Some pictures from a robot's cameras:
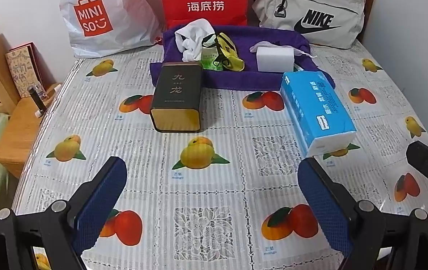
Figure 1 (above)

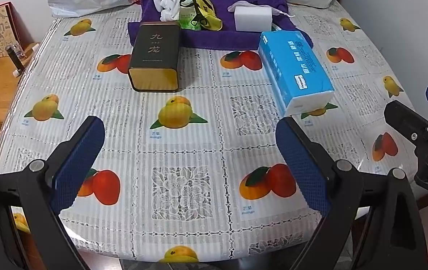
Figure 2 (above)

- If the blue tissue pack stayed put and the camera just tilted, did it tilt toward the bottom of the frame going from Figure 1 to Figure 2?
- Yes.
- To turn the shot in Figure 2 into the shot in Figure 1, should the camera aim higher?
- Yes.
